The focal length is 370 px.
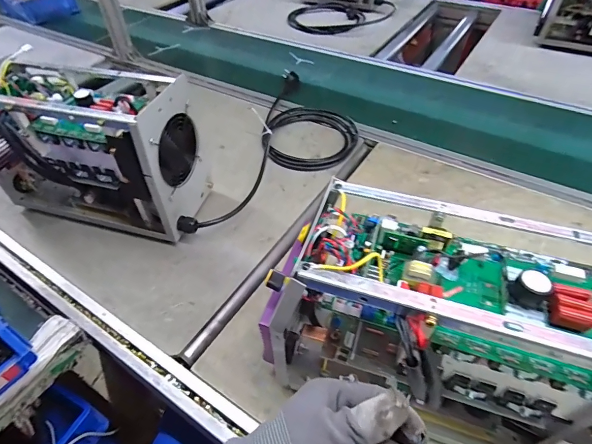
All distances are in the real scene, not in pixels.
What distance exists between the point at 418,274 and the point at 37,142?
0.581 m

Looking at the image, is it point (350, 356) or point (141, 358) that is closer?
point (350, 356)

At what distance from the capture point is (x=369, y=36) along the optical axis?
1231 mm

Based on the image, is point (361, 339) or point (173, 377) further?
point (173, 377)

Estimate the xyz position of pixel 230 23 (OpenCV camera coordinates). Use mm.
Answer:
(-240, -727, 1355)

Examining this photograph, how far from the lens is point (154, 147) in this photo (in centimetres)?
50.1

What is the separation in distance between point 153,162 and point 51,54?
861mm

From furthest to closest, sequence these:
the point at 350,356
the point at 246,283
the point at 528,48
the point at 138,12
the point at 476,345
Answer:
the point at 138,12 → the point at 528,48 → the point at 246,283 → the point at 350,356 → the point at 476,345

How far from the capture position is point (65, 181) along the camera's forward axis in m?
0.629

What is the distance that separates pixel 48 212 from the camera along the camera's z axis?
0.689m

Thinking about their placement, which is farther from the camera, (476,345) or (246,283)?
(246,283)

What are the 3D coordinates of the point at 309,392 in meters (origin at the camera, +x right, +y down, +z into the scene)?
(0.009, 0.117, 0.254)

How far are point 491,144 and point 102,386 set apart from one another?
2.807ft

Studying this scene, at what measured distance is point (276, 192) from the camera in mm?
714

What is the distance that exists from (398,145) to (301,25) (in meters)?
0.740

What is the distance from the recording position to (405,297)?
0.936 ft

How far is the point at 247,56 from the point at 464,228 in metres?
0.903

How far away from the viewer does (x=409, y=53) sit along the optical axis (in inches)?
85.53

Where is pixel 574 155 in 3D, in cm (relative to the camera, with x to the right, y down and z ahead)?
(52.5, -12.5, 72.4)

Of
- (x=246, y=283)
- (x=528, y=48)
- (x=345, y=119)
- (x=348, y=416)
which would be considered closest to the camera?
(x=348, y=416)

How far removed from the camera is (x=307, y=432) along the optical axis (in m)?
0.220

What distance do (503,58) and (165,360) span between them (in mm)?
1227

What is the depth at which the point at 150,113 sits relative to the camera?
47.9 centimetres
